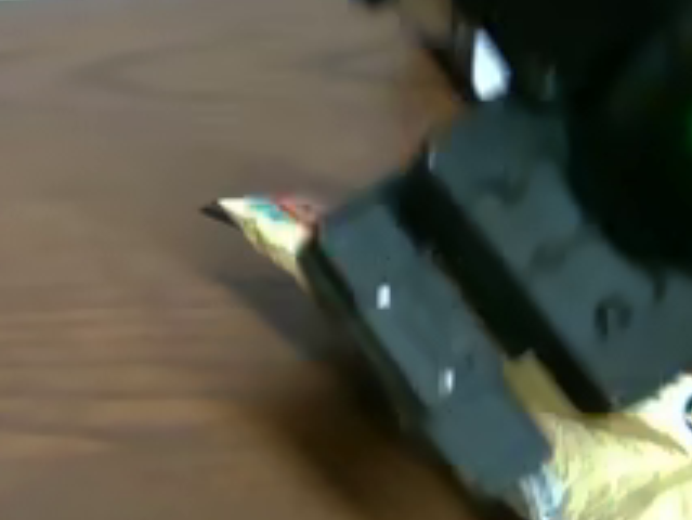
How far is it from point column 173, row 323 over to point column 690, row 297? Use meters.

~0.189m

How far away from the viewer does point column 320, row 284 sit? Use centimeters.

~22.7cm

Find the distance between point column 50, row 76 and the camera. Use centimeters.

~49.1cm

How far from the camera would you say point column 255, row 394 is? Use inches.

~13.1in

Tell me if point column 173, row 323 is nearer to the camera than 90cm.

yes

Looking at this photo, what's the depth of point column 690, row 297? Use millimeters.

~216mm

